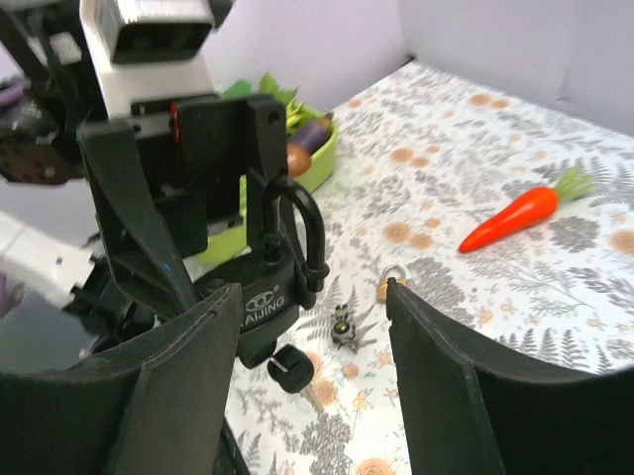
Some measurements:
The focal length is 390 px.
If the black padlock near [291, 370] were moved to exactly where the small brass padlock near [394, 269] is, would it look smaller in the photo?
yes
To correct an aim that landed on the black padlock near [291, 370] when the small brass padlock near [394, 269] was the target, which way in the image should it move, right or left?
right
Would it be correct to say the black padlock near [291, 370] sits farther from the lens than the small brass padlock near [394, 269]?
no
